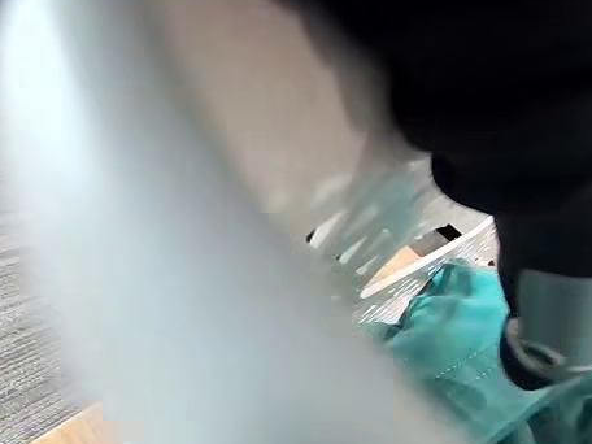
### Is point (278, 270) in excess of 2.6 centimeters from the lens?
Yep

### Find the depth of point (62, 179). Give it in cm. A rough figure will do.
5 centimeters

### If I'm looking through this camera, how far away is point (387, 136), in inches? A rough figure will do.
2 inches

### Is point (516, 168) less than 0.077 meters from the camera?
Yep

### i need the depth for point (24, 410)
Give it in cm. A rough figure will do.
51 centimeters

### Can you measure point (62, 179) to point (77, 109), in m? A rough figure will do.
0.01 meters

